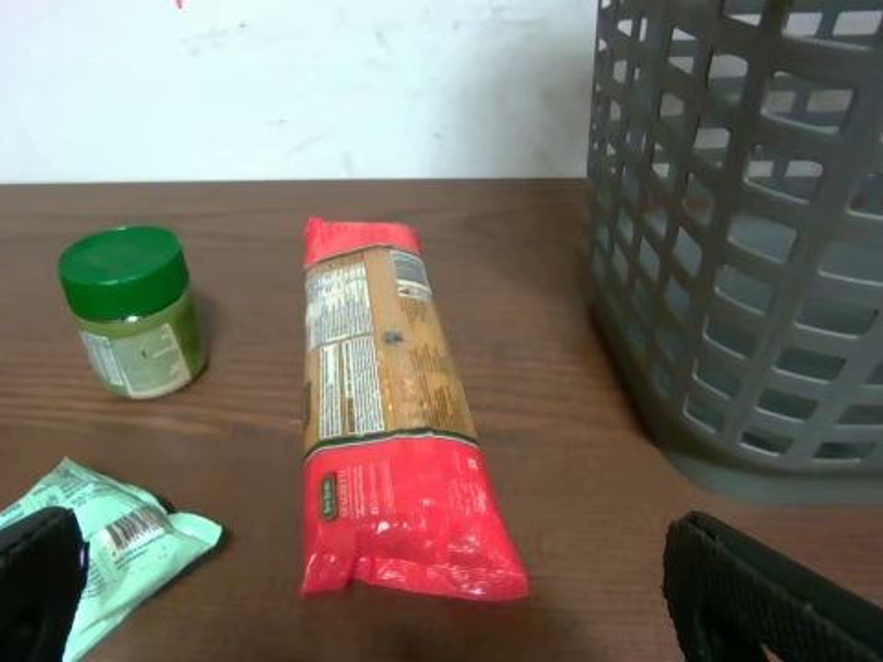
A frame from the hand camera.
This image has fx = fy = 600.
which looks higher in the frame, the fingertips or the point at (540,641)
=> In the frame, the fingertips appear higher than the point at (540,641).
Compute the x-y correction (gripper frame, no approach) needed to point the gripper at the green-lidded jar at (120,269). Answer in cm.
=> The gripper should go 13.3 centimeters left and 3.7 centimeters down.
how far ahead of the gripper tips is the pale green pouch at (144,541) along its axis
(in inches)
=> Around 4.2 inches to go.
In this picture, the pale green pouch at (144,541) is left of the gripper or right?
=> My answer: left.
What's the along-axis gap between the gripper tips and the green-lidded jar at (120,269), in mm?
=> Close to 227 millimeters.
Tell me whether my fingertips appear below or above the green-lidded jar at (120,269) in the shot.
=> The fingertips appear below the green-lidded jar at (120,269) in the shot.
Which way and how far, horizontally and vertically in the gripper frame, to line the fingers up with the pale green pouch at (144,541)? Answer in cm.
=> Aligning the claw with the pale green pouch at (144,541) in the gripper frame takes 9.1 centimeters left and 10.9 centimeters down.
